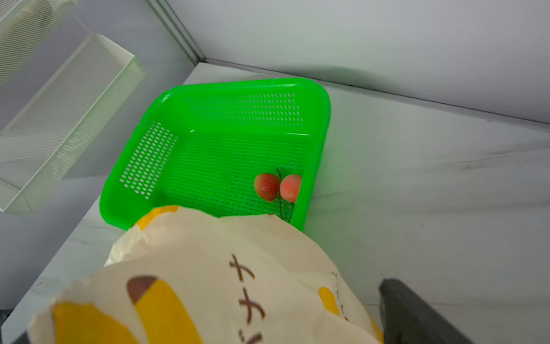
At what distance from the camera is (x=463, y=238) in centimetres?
36.5

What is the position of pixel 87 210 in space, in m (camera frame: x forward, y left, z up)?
(0.676, 0.454, -0.087)

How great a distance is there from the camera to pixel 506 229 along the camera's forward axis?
35.4cm

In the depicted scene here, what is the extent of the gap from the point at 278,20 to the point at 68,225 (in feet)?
2.067

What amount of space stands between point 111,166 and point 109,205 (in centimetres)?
25.1

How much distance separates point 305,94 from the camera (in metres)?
0.424

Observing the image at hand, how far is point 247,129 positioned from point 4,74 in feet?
1.299

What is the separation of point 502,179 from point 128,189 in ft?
1.781

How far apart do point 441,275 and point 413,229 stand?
0.050 meters

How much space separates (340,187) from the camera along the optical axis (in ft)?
1.447

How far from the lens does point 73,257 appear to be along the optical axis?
1.932 ft

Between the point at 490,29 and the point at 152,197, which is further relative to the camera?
the point at 152,197

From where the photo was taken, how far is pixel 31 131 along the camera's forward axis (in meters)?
0.499

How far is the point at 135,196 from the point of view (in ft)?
1.738

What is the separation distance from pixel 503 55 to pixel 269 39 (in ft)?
1.135

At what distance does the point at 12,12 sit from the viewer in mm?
337

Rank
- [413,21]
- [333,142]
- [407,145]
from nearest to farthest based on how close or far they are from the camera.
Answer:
[413,21]
[407,145]
[333,142]

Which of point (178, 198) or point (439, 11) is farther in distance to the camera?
point (178, 198)

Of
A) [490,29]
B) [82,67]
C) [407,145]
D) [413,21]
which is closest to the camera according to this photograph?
[490,29]

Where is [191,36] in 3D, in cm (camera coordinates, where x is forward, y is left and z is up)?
(70.3, 21.6, 32.9)

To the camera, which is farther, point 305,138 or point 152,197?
point 152,197

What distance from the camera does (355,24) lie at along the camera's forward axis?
41.2 centimetres

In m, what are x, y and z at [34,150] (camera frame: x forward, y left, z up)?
(0.503, 0.457, 0.035)
